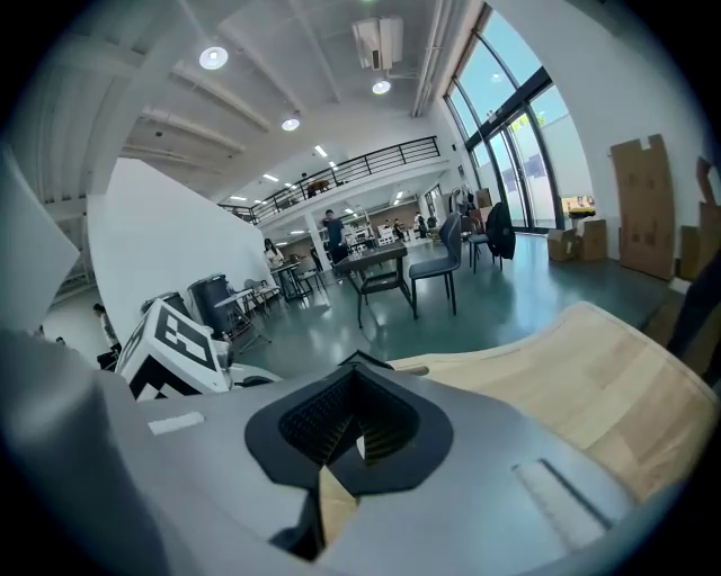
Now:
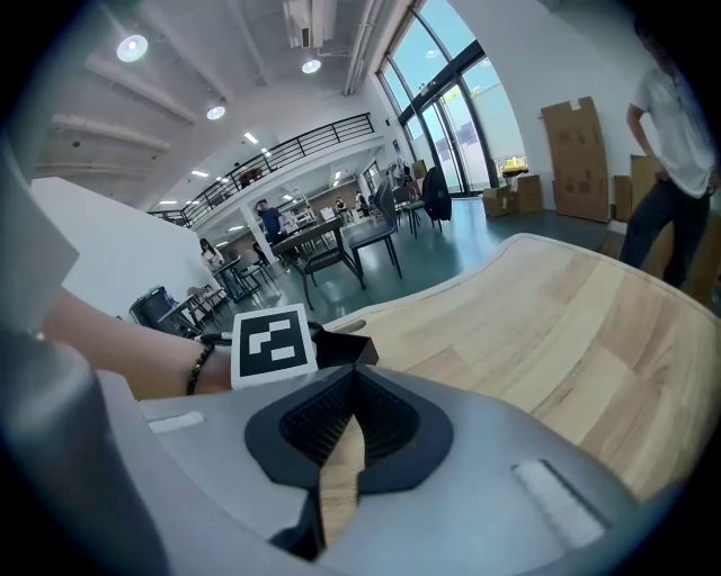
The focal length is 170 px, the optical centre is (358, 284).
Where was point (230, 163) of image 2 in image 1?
[299, 172]
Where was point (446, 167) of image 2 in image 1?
[511, 198]
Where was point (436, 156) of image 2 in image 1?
[502, 187]
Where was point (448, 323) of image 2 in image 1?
[503, 388]
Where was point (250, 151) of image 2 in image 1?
[319, 163]
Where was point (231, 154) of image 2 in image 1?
[301, 164]
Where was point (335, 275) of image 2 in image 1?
[388, 298]
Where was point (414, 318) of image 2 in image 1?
[473, 376]
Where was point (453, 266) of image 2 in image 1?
[509, 311]
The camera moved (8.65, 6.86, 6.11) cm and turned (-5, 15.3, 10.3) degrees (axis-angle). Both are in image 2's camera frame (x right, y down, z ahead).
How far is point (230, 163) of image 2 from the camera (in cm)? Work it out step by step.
Same point in image 1: (299, 172)
Lens distortion: too large to triangulate
Depth: about 413.4 cm
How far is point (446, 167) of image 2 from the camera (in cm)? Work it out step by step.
Same point in image 1: (511, 198)
Lens distortion: too large to triangulate
Depth: about 319.5 cm
